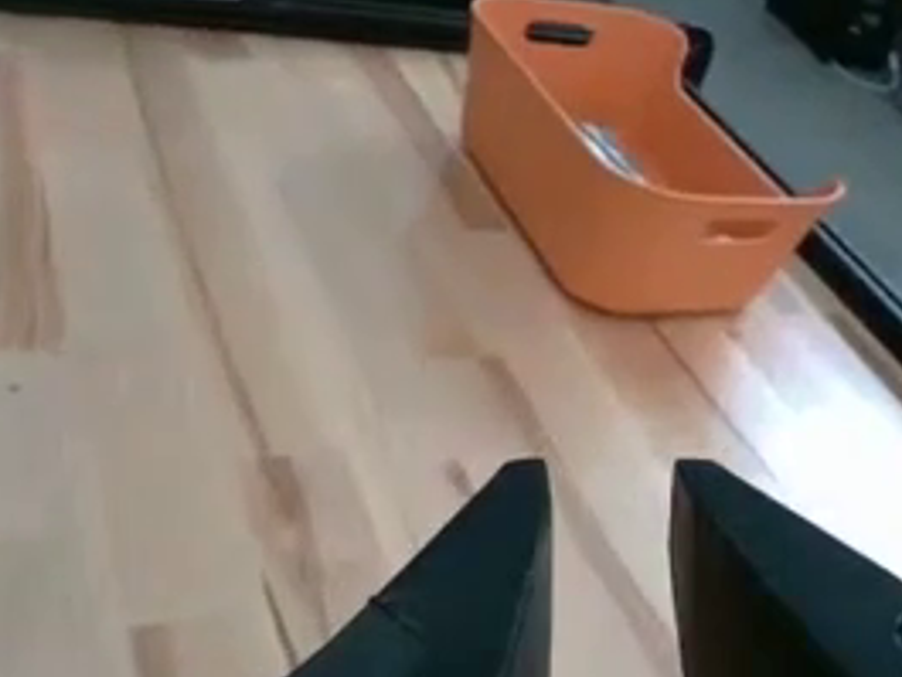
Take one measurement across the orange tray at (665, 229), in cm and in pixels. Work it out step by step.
True size ≈ 20.3 cm
Edges: (475, 15), (757, 291)
Apparent size = √((757 - 475)² + (291 - 15)²) = 395 px
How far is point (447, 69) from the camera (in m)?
0.71
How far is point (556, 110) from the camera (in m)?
0.52
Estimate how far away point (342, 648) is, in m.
0.07
